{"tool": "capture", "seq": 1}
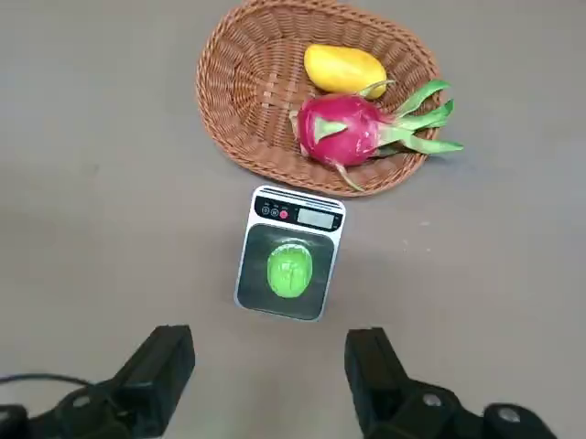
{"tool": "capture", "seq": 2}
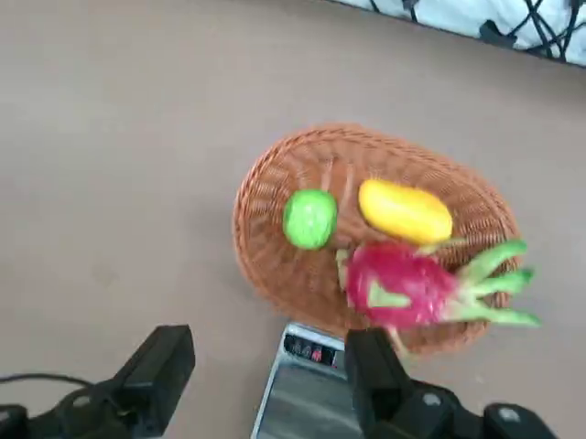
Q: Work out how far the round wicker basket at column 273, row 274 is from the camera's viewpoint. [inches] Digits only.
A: 18.2
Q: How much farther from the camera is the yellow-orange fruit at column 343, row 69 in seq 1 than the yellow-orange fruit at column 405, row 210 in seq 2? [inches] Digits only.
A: 2.5
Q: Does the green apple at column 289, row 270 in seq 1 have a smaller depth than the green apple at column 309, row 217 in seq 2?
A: no
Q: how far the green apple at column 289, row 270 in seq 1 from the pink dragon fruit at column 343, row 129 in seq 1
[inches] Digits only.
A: 7.8
